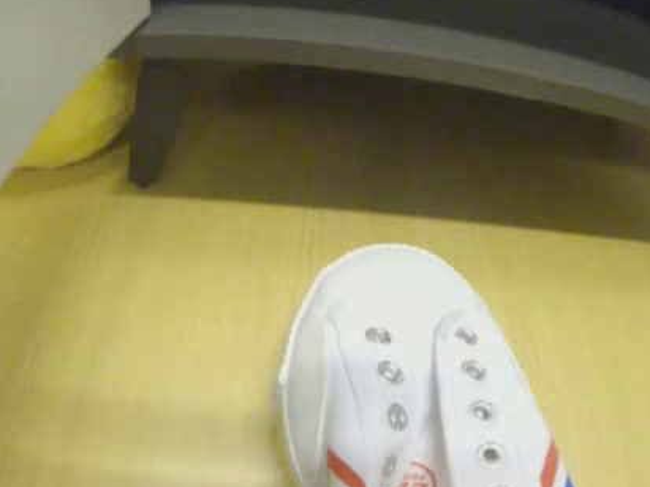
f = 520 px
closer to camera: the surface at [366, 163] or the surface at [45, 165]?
the surface at [45, 165]
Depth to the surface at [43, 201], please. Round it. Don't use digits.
eleven inches
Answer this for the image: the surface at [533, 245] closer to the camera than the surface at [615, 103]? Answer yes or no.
no
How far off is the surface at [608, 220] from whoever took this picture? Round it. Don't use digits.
thirteen inches
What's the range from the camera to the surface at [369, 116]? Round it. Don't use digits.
fifteen inches
